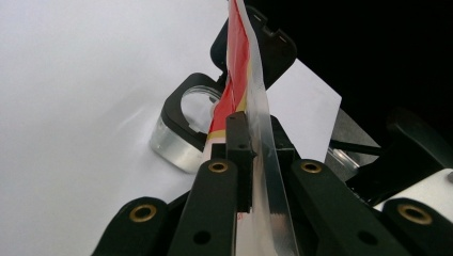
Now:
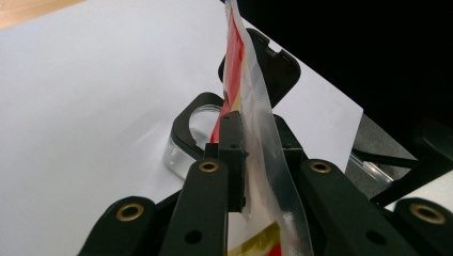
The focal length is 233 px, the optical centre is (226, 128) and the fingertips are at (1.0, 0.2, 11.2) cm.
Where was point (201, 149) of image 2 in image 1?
[194, 131]
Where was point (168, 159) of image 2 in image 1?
[155, 142]
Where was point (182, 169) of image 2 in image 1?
[170, 153]
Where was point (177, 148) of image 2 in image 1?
[167, 130]
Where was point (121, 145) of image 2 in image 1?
[103, 128]
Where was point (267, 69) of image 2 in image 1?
[263, 50]
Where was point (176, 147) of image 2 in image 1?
[166, 129]
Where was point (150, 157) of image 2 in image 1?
[135, 141]
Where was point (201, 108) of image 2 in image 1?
[192, 89]
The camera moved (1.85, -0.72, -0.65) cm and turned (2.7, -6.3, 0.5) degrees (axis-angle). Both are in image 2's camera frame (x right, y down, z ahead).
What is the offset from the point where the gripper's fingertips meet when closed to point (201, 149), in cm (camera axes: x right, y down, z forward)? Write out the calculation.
Same point in image 1: (194, 131)
Lens distortion: small
With the camera's turn undone = (194, 131) rotated by (-2.7, 6.3, -0.5) degrees = (220, 142)
Shift in x = 220 - 201 = 19 px
Pixels from centre = 220 - 226 = -6 px
Depth = (focal length · move right - pixels from centre · move ahead) / shift = (233 · 1.85 - (-6) · (-0.65)) / 19 = (431.05 - 3.9) / 19 = 427.15 / 19 = 22.5 cm
Right of the camera = (x - centre x) · depth / focal length = (201 - 226) · 22.5 / 233 = -2.4 cm
Down from the camera = (y - centre y) · depth / focal length = (149 - 128) · 22.5 / 233 = 2.0 cm
From the fingertips = (right, down, depth) - fingertips = (-2.4, 2.0, 22.5) - (1.0, 0.2, 11.2) = (-3.4, 1.8, 11.3) cm
Between the fingers? no
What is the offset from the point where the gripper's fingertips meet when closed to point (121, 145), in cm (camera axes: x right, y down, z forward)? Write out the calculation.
Same point in image 1: (103, 128)
Lens distortion: small
With the camera's turn undone = (103, 128) rotated by (-2.7, 6.3, -0.5) degrees = (134, 140)
Shift in x = 134 - 121 = 13 px
Pixels from centre = 134 - 226 = -92 px
Depth = (focal length · move right - pixels from centre · move ahead) / shift = (233 · 1.85 - (-92) · (-0.65)) / 13 = (431.05 - 59.8) / 13 = 371.25 / 13 = 28.6 cm
Right of the camera ≈ -13.0 cm
Down from the camera ≈ 2.2 cm
From the fingertips = (right, down, depth) - fingertips = (-13.0, 2.2, 28.6) - (1.0, 0.2, 11.2) = (-14.0, 2.0, 17.4) cm
Between the fingers? no
